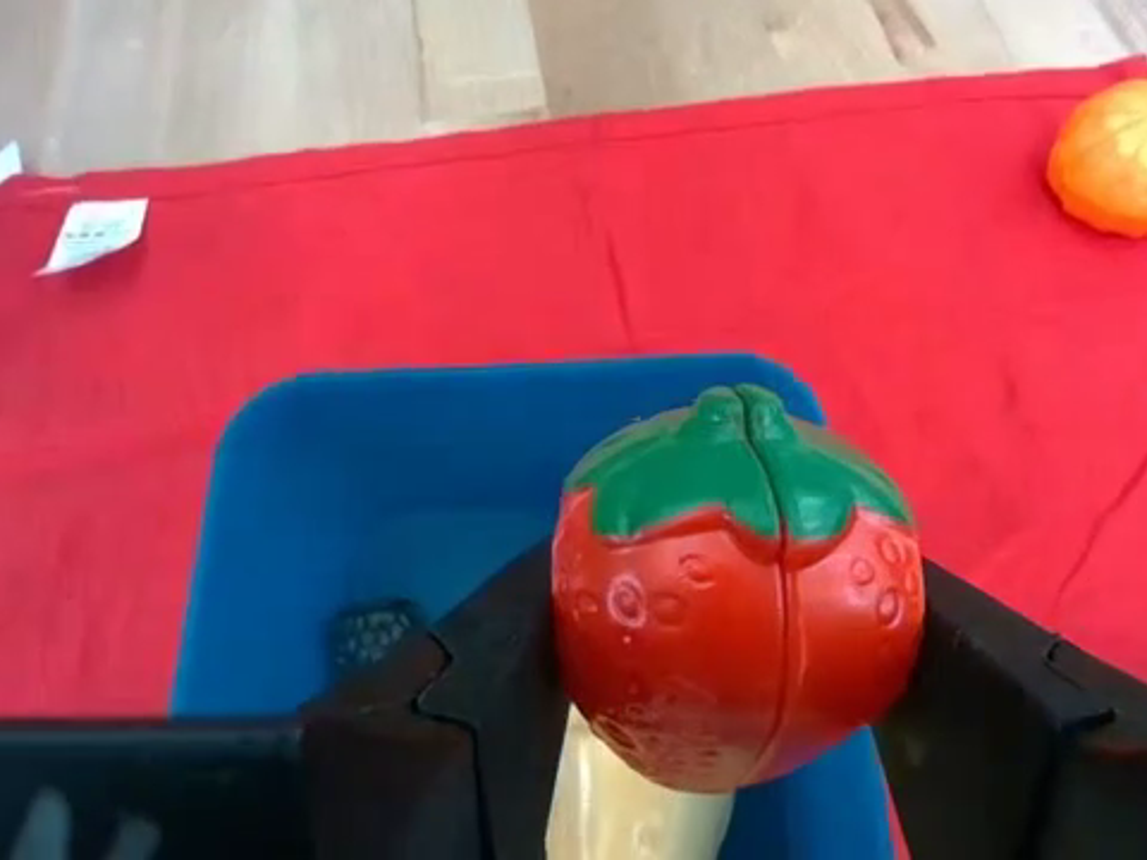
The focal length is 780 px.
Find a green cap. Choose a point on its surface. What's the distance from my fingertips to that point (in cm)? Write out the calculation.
Where the fingertips would meet: pixel (719, 574), depth ≈ 11.0 cm
Green cap: pixel (701, 478), depth ≈ 8.0 cm
Forward = object depth - fingertip depth = 8.0 - 11.0 = -3.0 cm
Right of the fingertips ≈ -0.5 cm
Down from the fingertips ≈ -1.5 cm
Distance = √(forward² + right² + down²) = √((-3.0)² + (-0.5)² + (-1.5)²) = 3.4 cm
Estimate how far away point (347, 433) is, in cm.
18.2
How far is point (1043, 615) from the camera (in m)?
0.208
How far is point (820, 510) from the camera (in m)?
0.077
